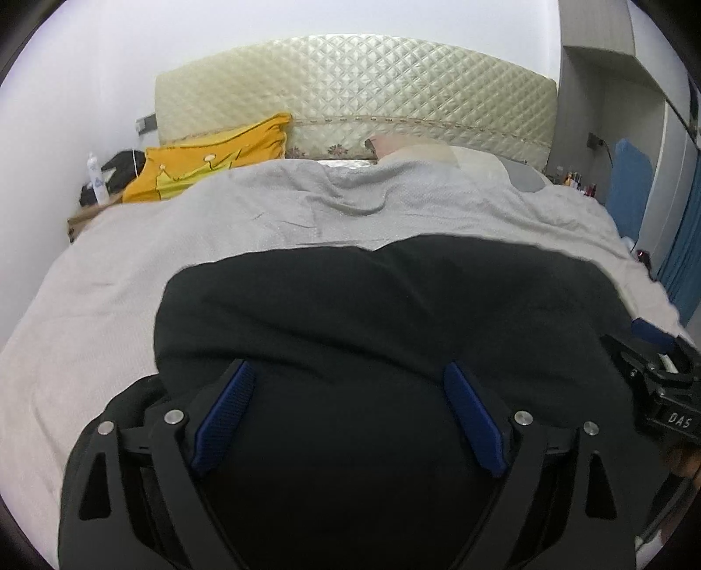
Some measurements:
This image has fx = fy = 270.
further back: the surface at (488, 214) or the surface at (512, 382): The surface at (488, 214).
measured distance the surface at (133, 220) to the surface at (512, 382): 741 mm.
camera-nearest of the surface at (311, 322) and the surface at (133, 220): The surface at (311, 322).
